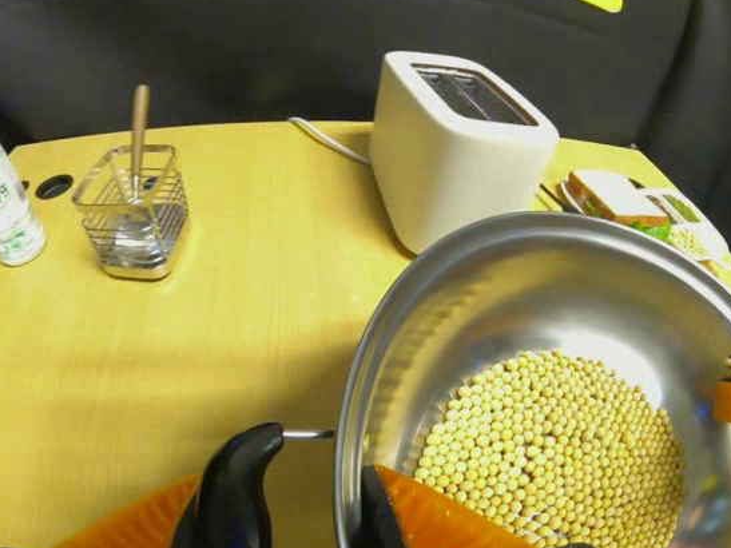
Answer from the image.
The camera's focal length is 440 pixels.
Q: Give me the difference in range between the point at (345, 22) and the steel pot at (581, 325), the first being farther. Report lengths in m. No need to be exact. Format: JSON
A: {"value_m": 0.34}
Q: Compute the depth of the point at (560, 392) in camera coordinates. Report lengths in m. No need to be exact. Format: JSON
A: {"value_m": 0.22}
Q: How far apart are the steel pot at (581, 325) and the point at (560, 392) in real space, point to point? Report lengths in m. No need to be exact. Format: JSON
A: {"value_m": 0.05}
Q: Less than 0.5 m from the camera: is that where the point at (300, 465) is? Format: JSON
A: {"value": true}
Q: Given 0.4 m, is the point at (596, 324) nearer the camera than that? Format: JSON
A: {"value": true}
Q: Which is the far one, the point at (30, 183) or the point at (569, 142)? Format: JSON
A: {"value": "point at (569, 142)"}
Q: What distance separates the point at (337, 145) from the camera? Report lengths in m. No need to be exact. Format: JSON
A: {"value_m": 0.57}
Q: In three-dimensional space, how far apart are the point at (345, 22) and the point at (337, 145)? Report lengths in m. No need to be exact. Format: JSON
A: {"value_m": 0.26}
